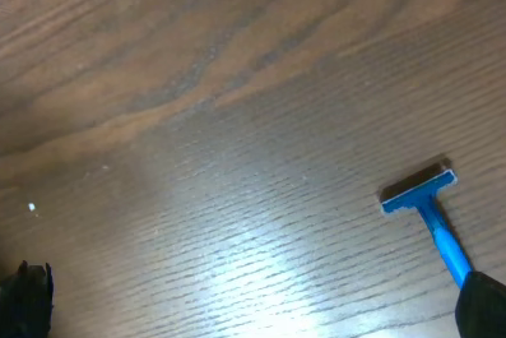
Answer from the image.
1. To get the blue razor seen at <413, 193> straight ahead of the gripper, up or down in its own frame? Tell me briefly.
You'd move down.
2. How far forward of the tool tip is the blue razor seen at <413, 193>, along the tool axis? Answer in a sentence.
The forward offset of the blue razor seen at <413, 193> from the gripper's fingertips along the tool axis is 126 millimeters.
